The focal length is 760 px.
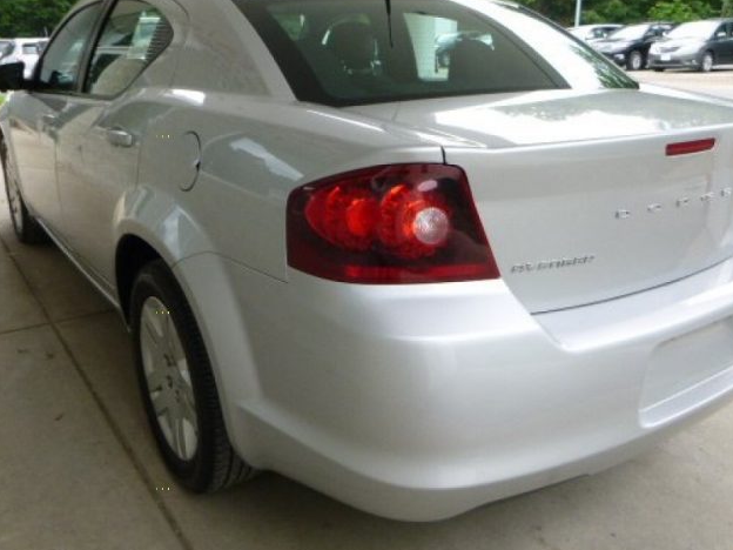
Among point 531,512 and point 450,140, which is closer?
point 450,140

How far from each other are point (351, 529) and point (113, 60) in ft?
6.27

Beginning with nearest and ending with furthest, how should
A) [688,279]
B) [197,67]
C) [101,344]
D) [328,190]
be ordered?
[328,190] < [688,279] < [197,67] < [101,344]

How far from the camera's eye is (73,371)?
313cm

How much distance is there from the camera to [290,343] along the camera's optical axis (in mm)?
1691

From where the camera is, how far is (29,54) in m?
24.9

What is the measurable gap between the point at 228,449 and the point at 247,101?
3.06 feet

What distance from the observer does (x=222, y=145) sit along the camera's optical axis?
1.94 meters

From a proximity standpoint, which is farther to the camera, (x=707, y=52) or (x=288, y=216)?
(x=707, y=52)

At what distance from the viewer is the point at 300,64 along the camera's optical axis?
2094mm

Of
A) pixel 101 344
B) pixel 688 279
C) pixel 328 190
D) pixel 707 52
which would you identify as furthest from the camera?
pixel 707 52

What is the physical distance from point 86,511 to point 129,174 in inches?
39.9

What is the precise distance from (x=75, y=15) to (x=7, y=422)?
1.90 metres

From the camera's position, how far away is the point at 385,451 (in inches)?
62.6

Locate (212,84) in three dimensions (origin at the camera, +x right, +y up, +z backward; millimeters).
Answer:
(-447, 553, -2196)

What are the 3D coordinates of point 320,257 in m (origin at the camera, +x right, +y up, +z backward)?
(-0.10, 0.04, -1.61)

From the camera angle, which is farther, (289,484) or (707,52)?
(707,52)

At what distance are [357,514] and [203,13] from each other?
156cm

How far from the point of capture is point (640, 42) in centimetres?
2363

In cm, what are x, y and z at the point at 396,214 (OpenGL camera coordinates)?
(6, 13, -156)

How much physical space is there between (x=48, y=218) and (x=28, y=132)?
43cm

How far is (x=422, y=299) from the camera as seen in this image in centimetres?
155

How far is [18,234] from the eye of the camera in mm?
4874
